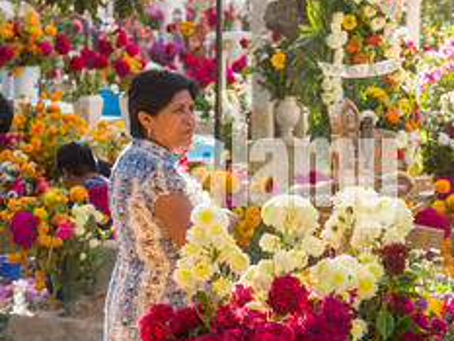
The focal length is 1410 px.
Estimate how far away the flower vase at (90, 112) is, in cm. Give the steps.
Edges: (92, 94), (92, 127)
True span ~ 26.9 cm
Apparent span = 127 - 94 = 33 px
Depth = focal length * true span / apparent span = 1410 * 26.9 / 33 = 1149.4 cm
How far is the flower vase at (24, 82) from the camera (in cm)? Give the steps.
Edges: (28, 65), (28, 103)
True span ~ 28.0 cm
Apparent span = 103 - 65 = 38 px
Depth = focal length * true span / apparent span = 1410 * 28.0 / 38 = 1038.9 cm
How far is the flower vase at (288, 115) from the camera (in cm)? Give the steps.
Edges: (288, 96), (288, 138)
True span ~ 32.5 cm
Apparent span = 138 - 96 = 42 px
Depth = focal length * true span / apparent span = 1410 * 32.5 / 42 = 1091.1 cm
